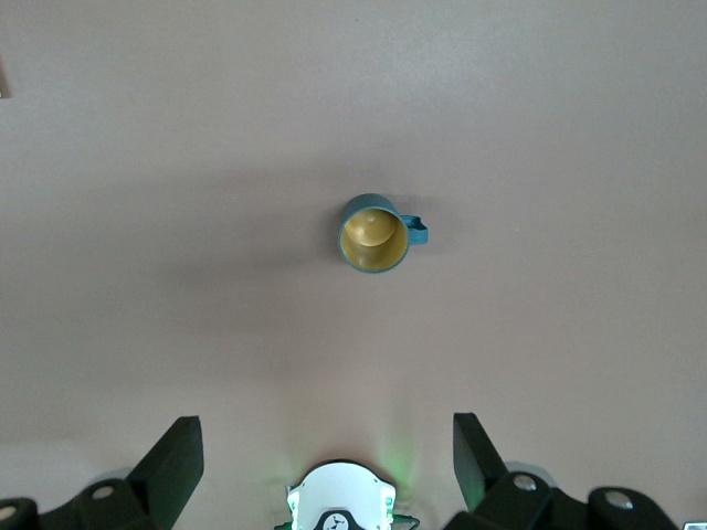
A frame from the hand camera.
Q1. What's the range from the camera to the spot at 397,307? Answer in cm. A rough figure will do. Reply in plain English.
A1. The camera is separated from the spot at 397,307 by 63 centimeters.

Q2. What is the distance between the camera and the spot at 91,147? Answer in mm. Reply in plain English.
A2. Seen from the camera, the spot at 91,147 lies at a depth of 545 millimeters.

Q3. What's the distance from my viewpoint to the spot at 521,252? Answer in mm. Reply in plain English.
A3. The camera sees the spot at 521,252 at a depth of 598 millimeters.

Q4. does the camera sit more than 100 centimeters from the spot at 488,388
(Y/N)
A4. N

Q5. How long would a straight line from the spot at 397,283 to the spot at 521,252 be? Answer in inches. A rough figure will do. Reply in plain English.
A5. The direct distance between the spot at 397,283 and the spot at 521,252 works out to 7 inches.

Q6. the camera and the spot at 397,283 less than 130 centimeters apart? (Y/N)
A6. Y

